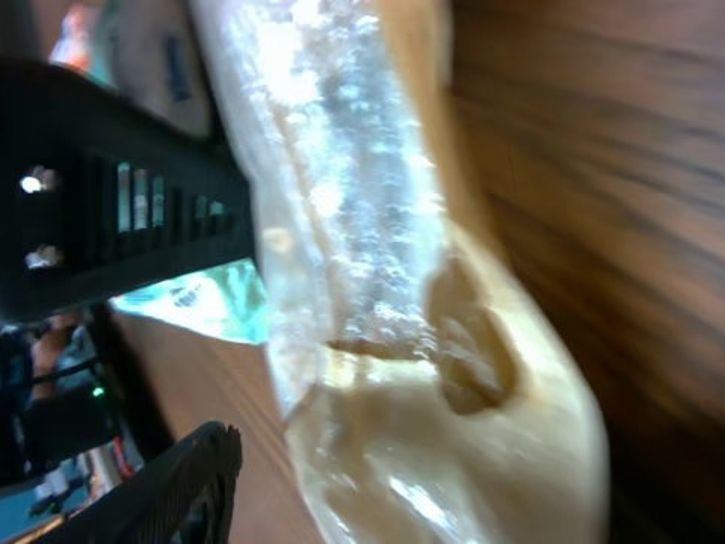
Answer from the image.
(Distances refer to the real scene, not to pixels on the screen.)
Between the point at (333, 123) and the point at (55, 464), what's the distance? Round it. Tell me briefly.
Estimated: 48 cm.
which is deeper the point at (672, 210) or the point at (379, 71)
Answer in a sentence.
It would be the point at (379, 71).
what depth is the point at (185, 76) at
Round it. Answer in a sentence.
It's 18 cm away.
